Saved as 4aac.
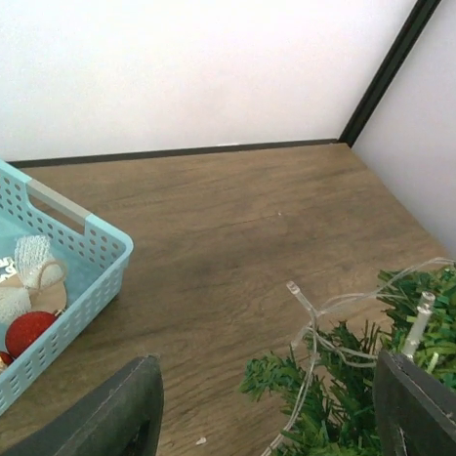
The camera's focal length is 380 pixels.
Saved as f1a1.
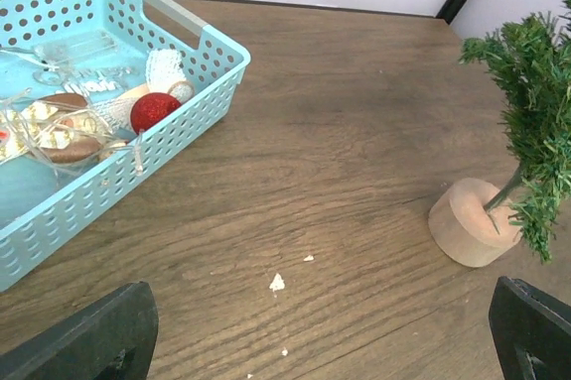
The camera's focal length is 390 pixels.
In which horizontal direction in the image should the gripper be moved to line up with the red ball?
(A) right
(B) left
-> (B)
